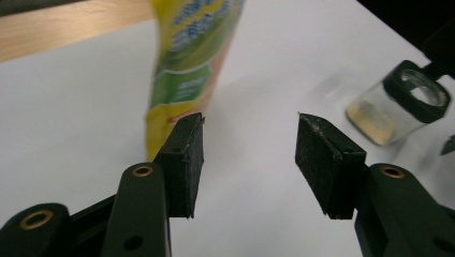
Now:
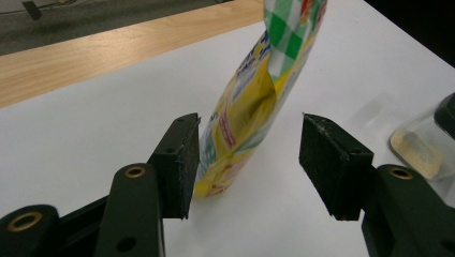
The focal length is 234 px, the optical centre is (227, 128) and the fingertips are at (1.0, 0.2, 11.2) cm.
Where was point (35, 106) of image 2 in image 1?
out of view
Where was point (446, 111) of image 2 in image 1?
[397, 85]
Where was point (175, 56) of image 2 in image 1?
[136, 30]
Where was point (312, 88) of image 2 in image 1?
[277, 63]
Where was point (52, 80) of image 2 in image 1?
[4, 54]
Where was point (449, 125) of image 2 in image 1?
[401, 97]
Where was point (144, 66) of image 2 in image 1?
[103, 40]
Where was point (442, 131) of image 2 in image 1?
[395, 102]
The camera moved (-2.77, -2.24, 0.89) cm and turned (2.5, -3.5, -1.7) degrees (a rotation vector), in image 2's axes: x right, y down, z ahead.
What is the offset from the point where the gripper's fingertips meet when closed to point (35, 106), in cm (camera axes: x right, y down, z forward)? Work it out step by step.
Same point in image 1: out of view, so can't triangulate
Estimated depth ≈ 22.4 cm
Right of the camera ≈ -18.6 cm
Down from the camera ≈ -2.1 cm
Offset = (right, down, depth) - fingertips = (-18.6, -2.1, 22.4) - (1.0, 0.2, 11.2) = (-19.6, -2.3, 11.2) cm
Between the fingers? no
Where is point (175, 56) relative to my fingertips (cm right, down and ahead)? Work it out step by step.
Same point in image 1: (136, 30)
Lens distortion: small
With the camera's turn undone = (136, 30) rotated by (-2.5, 3.5, 1.7) degrees = (156, 41)
Parallax in x = 156 - 175 = -19 px
Pixels from centre = 156 - 227 = -71 px
Depth = (focal length * move right - pixels from centre * move ahead) / parallax = (234 * (-2.77) - (-71) * 0.89) / (-19) = (-648.18 - (-63.19)) / (-19) = -584.99 / (-19) = 30.8 cm
Right of the camera = (x - centre x) * depth / focal length = (175 - 227) * 30.8 / 234 = -6.8 cm
Down from the camera = (y - centre y) * depth / focal length = (56 - 128) * 30.8 / 234 = -9.5 cm
Offset = (right, down, depth) - fingertips = (-6.8, -9.5, 30.8) - (1.0, 0.2, 11.2) = (-7.8, -9.7, 19.6) cm
Between the fingers? no
